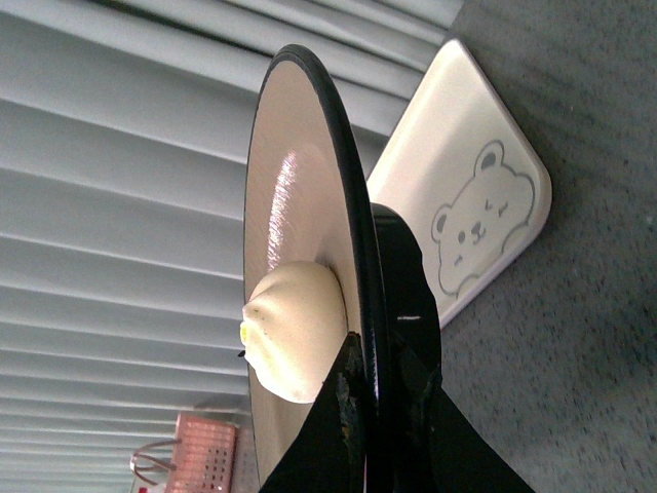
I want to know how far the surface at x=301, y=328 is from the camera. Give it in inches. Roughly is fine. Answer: approximately 6 in
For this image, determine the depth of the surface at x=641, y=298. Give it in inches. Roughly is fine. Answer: approximately 7 in
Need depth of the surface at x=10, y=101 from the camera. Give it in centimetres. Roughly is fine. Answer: approximately 47 cm
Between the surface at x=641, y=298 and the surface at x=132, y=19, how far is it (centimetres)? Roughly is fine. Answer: approximately 51 cm
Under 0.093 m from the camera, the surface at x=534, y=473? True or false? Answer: false
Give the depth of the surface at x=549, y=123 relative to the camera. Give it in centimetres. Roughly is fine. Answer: approximately 25 cm
